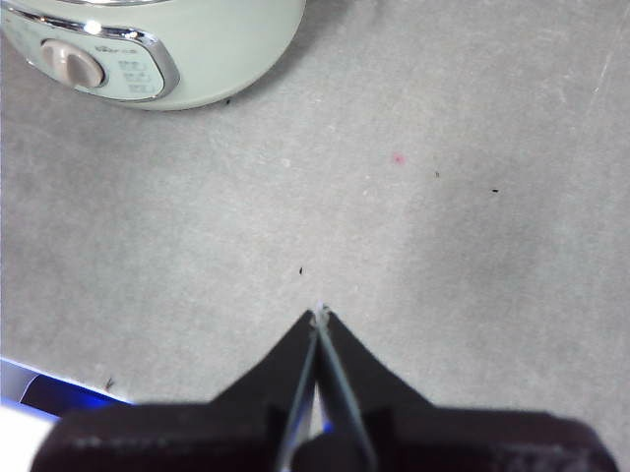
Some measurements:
Point to the pot. 178,50
Depth to the table at 413,217, please. about 15.1 inches
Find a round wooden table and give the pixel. I don't see any round wooden table in this image.
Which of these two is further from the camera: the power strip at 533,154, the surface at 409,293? I can't spot any power strip.
